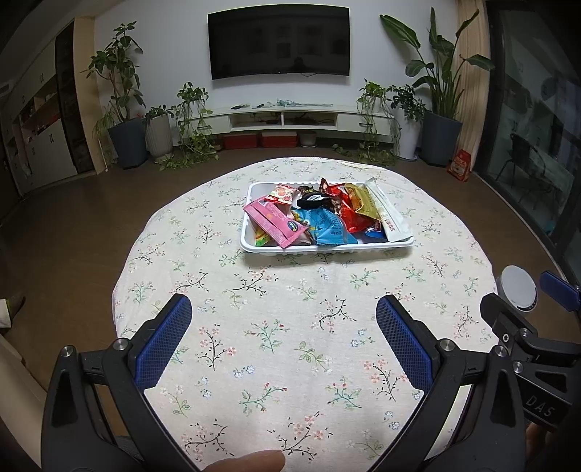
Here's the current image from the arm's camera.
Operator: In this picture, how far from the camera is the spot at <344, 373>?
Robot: 19.9 centimetres
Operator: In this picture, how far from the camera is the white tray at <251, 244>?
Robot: 33.1 centimetres
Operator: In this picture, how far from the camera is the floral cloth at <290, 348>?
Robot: 22.6 centimetres
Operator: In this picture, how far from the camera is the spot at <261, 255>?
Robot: 34.1 centimetres
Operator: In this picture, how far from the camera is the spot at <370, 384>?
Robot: 18.4 centimetres
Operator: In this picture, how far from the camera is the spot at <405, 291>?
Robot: 27.7 centimetres
